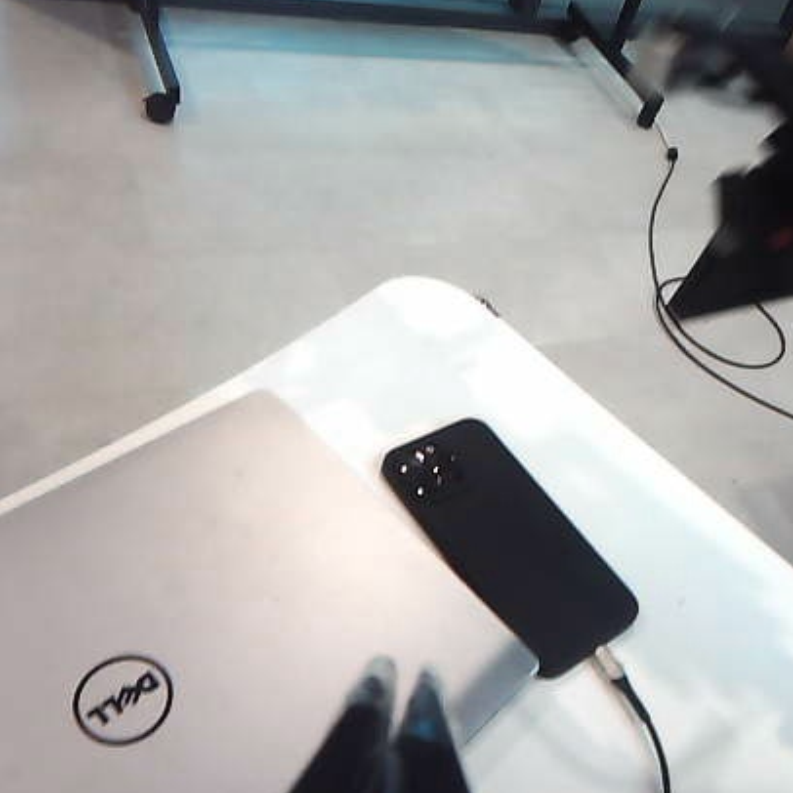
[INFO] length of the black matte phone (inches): 6.2
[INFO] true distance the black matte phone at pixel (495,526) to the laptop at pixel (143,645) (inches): 7.7
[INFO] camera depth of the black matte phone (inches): 20.1
